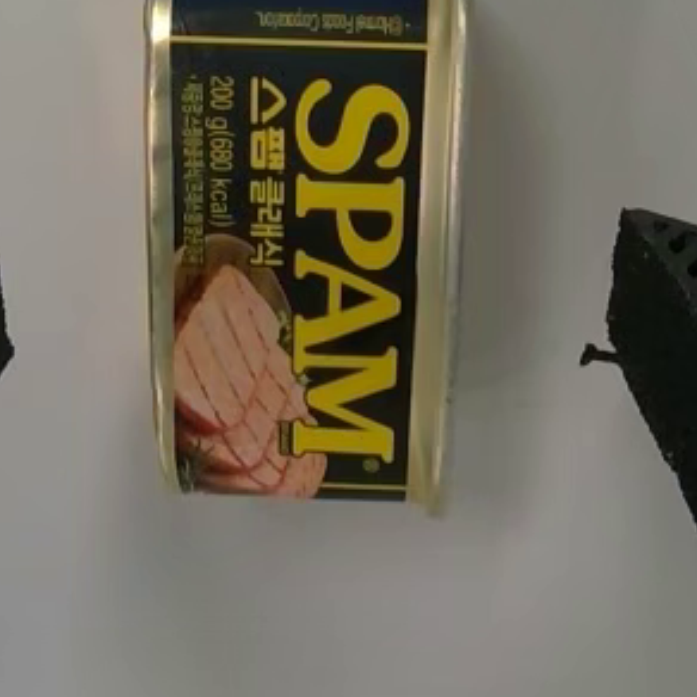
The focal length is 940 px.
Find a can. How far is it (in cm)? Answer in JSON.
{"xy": [359, 87], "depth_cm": 14.7}
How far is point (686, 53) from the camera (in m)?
0.200
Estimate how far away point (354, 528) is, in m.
0.220
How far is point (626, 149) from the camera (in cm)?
20.4
